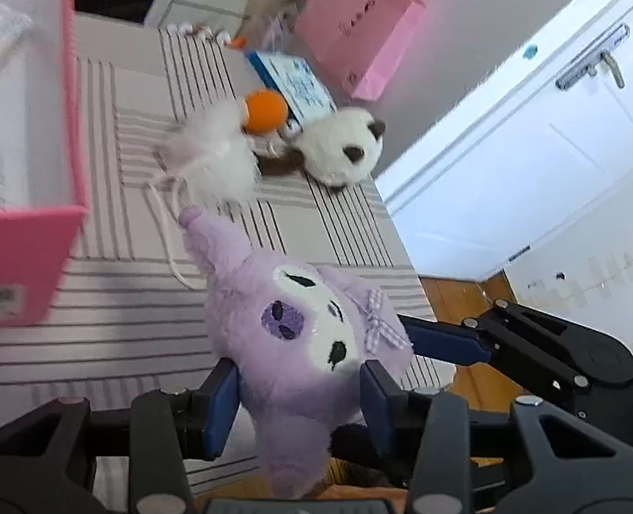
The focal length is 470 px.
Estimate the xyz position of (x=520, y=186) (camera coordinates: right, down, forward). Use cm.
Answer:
(57.7, -19.8, 123.5)

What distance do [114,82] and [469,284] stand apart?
1667 millimetres

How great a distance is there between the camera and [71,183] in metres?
0.162

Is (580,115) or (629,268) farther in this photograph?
(629,268)

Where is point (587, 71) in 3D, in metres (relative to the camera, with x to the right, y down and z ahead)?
(0.575, -0.391, 0.821)

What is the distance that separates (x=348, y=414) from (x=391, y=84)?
3.131 ft

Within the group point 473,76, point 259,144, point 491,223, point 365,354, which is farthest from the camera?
point 491,223

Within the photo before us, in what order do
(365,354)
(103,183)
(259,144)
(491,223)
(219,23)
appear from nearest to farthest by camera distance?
(365,354) < (103,183) < (259,144) < (219,23) < (491,223)

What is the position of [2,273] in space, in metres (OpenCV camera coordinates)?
(-0.124, 0.006, 0.157)

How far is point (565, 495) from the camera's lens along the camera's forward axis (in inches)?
2.20

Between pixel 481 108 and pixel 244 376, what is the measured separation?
901mm

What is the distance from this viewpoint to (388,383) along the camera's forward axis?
0.426 ft

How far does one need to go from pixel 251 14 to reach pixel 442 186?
729 millimetres

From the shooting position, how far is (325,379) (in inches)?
5.77

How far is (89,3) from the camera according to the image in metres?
0.743

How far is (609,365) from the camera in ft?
0.626

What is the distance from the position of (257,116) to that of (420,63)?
0.660 m

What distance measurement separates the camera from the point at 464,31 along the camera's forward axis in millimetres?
846

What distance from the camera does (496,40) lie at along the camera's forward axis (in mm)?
796

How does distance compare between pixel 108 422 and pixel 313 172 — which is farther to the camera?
pixel 313 172

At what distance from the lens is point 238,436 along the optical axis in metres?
0.258

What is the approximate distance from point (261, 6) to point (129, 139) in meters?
1.099

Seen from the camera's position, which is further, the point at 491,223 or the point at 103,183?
the point at 491,223
